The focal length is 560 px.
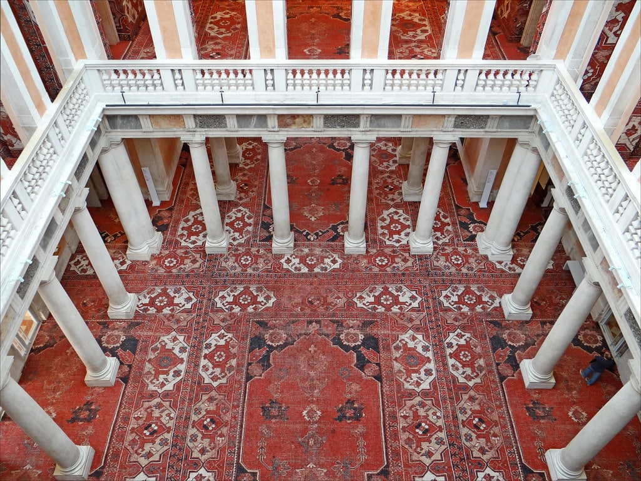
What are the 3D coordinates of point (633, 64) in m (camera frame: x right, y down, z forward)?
(4.05, -2.28, 7.28)

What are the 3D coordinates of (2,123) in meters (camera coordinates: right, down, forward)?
(-4.44, -1.63, 7.85)

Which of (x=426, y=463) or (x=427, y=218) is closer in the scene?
(x=426, y=463)

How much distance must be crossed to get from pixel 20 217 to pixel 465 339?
7.68 metres

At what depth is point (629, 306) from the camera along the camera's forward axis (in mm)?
6496

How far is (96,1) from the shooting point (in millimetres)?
11812

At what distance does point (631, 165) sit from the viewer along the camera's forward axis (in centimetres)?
807

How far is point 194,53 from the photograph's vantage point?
9227mm

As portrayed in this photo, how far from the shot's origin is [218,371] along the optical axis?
10125 millimetres

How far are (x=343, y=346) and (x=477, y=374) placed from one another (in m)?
2.46

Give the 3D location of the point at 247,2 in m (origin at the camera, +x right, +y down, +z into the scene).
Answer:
(-1.13, -3.70, 8.73)

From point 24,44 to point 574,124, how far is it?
779 cm

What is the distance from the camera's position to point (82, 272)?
11.7m

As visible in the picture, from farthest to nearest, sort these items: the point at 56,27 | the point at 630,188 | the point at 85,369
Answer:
the point at 85,369, the point at 56,27, the point at 630,188

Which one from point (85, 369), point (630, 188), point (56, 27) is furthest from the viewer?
point (85, 369)

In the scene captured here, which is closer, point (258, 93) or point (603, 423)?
point (603, 423)

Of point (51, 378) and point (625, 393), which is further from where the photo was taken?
point (51, 378)

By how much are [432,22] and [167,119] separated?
8667mm

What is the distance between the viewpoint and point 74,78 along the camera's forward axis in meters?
8.68

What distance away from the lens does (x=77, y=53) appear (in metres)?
9.08

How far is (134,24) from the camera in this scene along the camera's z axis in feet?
41.4

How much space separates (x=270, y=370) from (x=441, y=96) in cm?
562

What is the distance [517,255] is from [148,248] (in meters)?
7.81
